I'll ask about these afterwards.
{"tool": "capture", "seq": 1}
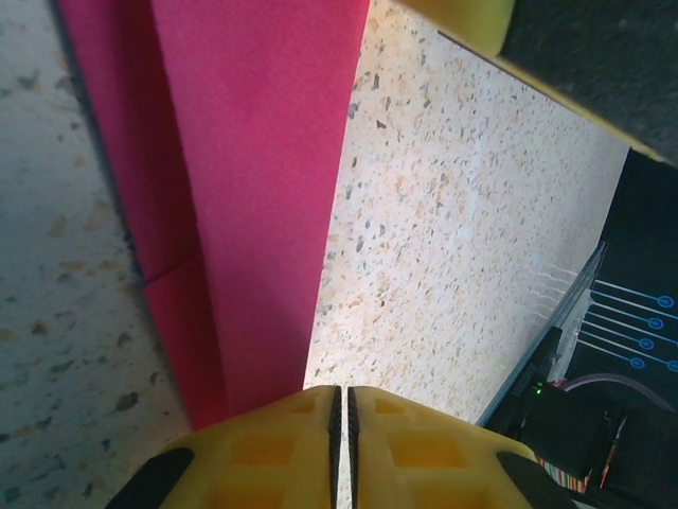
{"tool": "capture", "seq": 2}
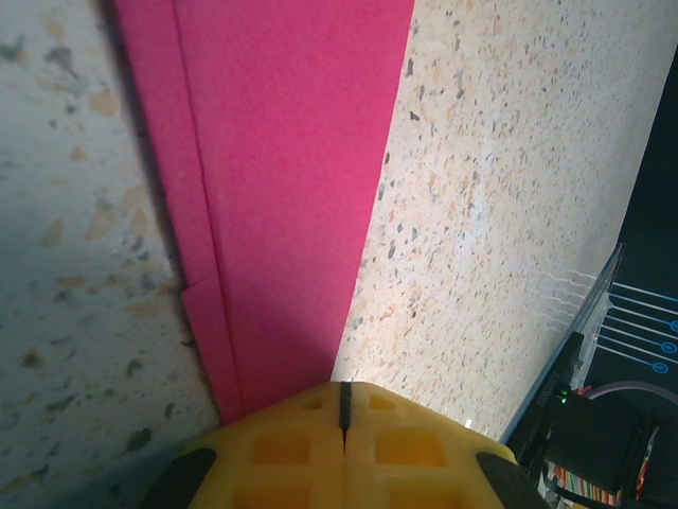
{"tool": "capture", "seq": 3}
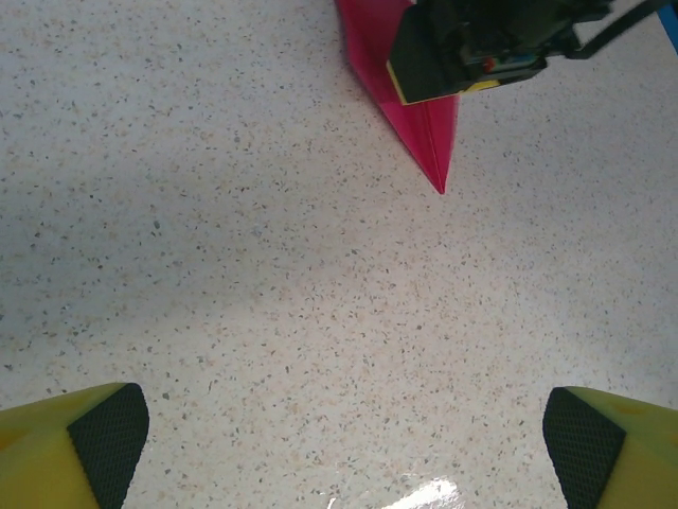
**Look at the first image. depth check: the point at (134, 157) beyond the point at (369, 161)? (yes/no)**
No.

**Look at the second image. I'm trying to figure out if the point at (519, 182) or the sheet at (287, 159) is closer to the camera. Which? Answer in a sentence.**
Weighing the point at (519, 182) against the sheet at (287, 159) for camera distance, the nearer is the sheet at (287, 159).

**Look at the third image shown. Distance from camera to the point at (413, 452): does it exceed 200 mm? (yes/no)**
Yes.

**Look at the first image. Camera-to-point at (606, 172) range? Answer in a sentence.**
The point at (606, 172) sits 383 mm from the camera.

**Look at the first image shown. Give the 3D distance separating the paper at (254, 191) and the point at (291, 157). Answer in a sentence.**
The direct distance between the paper at (254, 191) and the point at (291, 157) works out to 10 mm.

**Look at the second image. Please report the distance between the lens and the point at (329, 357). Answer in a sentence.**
Relative to the camera, the point at (329, 357) sits at a depth of 89 mm.

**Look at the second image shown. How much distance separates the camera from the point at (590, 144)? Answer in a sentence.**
The point at (590, 144) sits 230 mm from the camera.

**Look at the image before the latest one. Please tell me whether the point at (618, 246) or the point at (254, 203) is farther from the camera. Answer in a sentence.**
As for the point at (618, 246) and the point at (254, 203), the farther away is the point at (618, 246).

